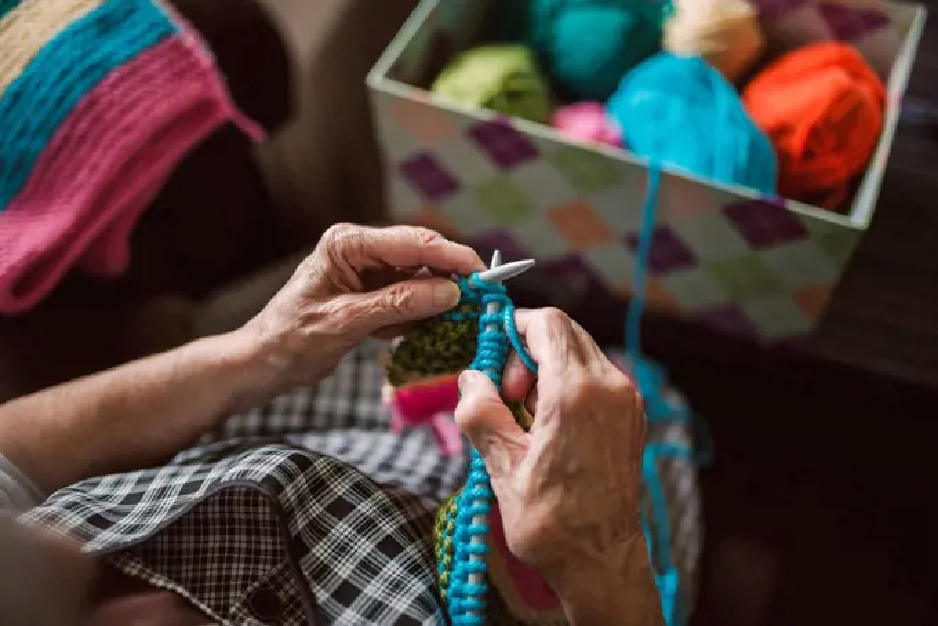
how long the ball of yarn located at (693, 123) in real life -> about 4.1 in
What's the as-the-crow-flies distance from the orange yarn ball located at (818, 119) to the green yarn located at (497, 82)? -> about 7.4 in
In the real world, how wide is the orange yarn ball located at (818, 119)? -> about 2.9 in
How far away from the viewer does the green yarn located at (497, 82) sit? -> about 31.8 in
